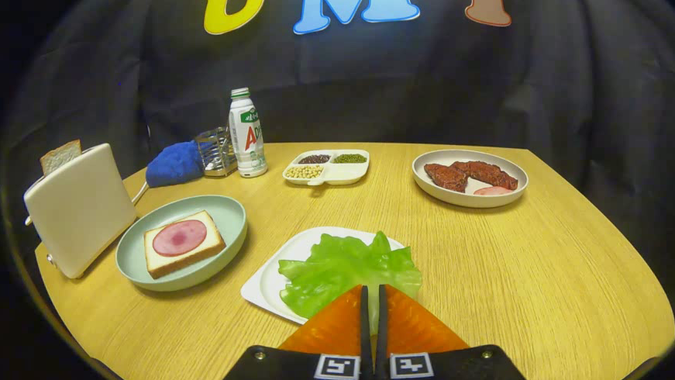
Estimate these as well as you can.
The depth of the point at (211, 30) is 0.65 metres.
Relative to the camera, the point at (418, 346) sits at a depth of 0.08 metres.
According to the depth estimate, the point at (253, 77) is 0.70 metres from the camera.
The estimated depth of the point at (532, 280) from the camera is 0.19 metres.
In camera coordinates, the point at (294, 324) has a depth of 0.19 metres.
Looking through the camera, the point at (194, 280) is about 0.22 metres away.
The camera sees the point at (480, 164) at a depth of 0.43 metres.
